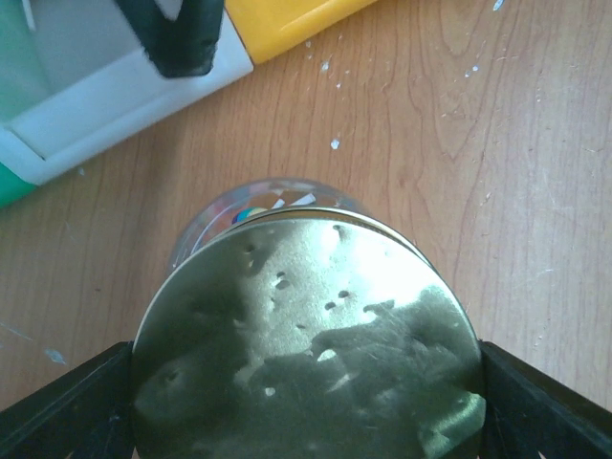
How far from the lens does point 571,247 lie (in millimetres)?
167

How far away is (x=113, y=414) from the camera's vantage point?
0.082m

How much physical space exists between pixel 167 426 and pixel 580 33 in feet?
0.755

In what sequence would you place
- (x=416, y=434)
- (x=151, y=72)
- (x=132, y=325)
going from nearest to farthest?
(x=416, y=434) < (x=151, y=72) < (x=132, y=325)

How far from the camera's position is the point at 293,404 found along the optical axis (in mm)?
83

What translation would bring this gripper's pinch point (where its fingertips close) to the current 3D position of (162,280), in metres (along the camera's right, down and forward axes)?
(-0.074, -0.009, 0.099)

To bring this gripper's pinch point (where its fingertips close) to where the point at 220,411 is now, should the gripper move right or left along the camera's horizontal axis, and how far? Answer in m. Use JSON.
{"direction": "left", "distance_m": 0.019}

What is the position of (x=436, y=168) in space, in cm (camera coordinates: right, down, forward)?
(6.4, -3.0, 17.8)

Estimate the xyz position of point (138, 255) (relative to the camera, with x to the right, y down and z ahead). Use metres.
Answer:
(-0.087, 0.013, 0.197)

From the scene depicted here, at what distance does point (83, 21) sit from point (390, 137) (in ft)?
0.616

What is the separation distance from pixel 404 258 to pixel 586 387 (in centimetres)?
14.4

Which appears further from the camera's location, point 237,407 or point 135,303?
point 135,303

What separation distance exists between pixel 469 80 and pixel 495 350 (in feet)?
0.471

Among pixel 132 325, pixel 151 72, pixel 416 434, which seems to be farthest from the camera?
pixel 132 325

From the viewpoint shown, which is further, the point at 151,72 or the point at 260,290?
the point at 151,72

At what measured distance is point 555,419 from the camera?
62 millimetres

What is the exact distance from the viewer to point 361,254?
8.1 cm

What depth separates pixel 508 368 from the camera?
0.248ft

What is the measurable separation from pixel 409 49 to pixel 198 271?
0.530 ft

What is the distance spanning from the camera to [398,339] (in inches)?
3.21

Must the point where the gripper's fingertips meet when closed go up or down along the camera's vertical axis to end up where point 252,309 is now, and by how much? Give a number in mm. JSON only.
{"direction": "up", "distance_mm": 17}

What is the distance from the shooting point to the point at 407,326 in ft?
0.267

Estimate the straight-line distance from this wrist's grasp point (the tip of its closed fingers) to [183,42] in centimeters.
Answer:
9.7

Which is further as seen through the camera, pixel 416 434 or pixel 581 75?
pixel 581 75

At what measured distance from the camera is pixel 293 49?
0.194m

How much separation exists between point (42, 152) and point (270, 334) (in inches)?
5.98

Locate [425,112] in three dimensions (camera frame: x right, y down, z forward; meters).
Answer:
(0.060, -0.058, 0.182)
